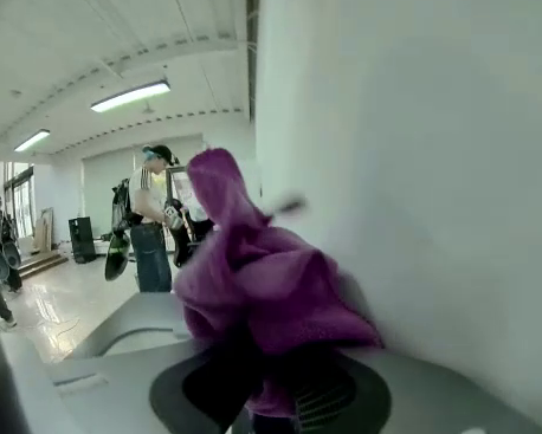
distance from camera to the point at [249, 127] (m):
3.87
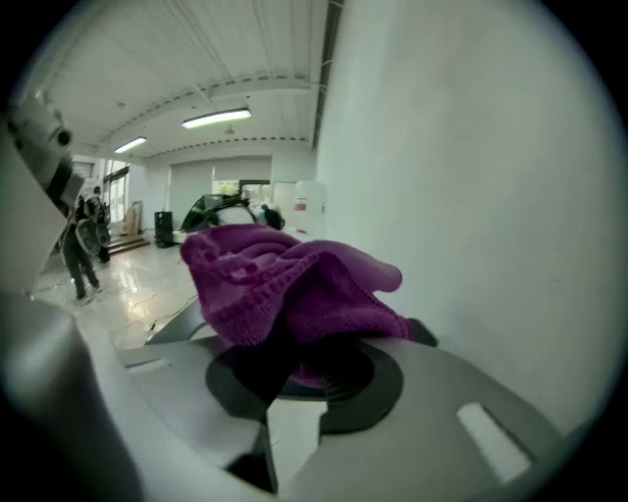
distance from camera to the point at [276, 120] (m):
2.47
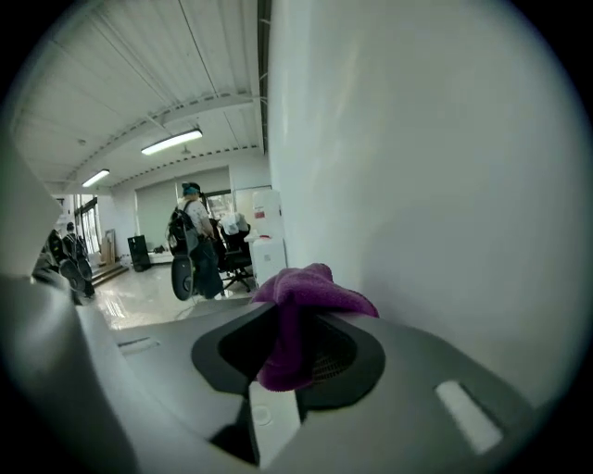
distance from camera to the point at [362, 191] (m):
0.15
